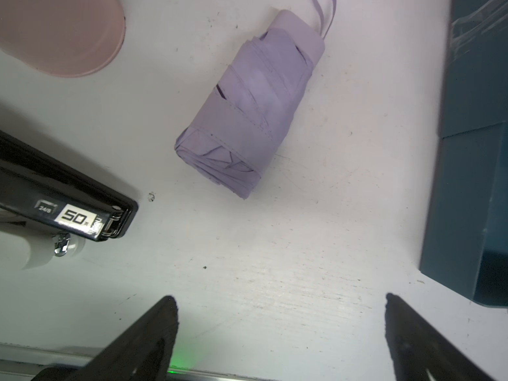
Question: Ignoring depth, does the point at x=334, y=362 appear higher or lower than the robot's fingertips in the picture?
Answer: lower

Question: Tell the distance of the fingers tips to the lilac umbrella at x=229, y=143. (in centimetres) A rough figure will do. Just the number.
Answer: 12

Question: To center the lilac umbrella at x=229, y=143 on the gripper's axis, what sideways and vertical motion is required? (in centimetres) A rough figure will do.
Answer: 4 to the left / 4 up

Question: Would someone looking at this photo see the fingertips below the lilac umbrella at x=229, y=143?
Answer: yes

